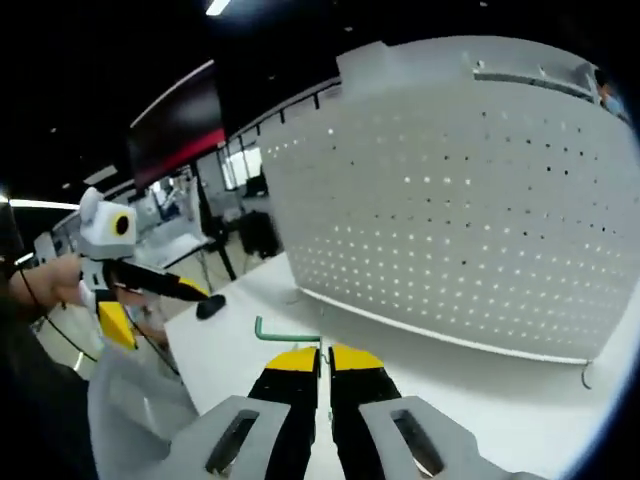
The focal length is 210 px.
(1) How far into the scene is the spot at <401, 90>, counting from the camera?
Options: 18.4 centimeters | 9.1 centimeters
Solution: 18.4 centimeters
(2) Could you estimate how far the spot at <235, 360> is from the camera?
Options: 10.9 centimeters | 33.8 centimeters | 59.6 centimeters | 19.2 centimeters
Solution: 33.8 centimeters
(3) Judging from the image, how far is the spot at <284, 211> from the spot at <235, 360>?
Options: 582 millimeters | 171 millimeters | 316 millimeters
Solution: 316 millimeters
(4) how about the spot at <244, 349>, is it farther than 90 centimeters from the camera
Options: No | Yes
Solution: No
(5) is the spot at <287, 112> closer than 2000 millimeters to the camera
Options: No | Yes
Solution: No
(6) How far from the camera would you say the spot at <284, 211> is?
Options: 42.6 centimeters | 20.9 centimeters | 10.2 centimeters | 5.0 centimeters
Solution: 42.6 centimeters
